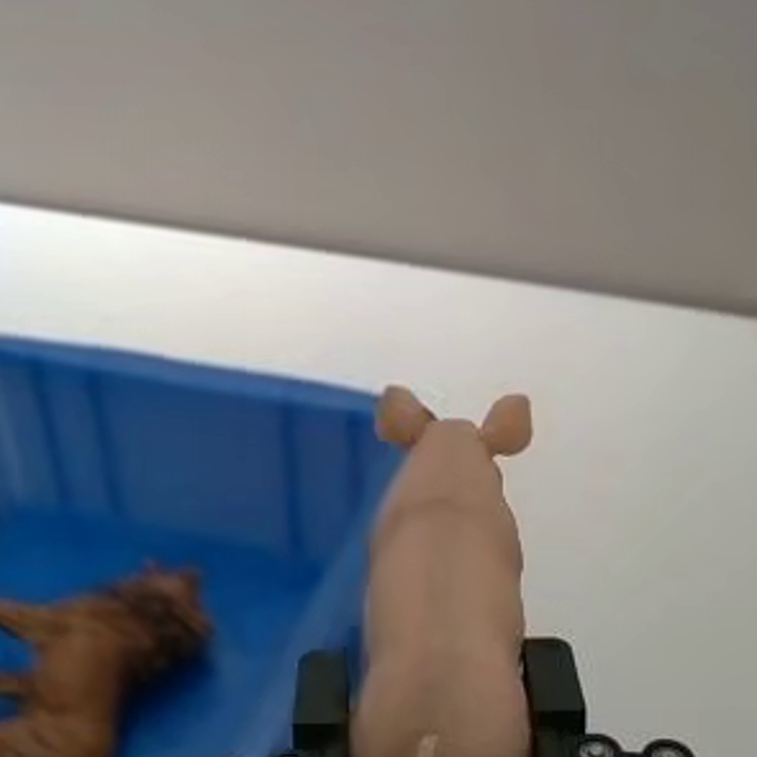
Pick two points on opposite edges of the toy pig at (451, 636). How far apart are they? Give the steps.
Real size ≈ 2.5 cm
Opposite edges: (365, 636), (522, 636)
Size in pixels = 522 - 365 = 157 px
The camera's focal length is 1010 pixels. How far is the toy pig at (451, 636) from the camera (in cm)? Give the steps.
Distance from the camera = focal length × real size / size in pixels = 1010 × 2.5 / 157 = 16.1 cm
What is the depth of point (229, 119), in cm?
56.9
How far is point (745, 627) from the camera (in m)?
0.349
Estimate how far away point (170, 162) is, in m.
0.596
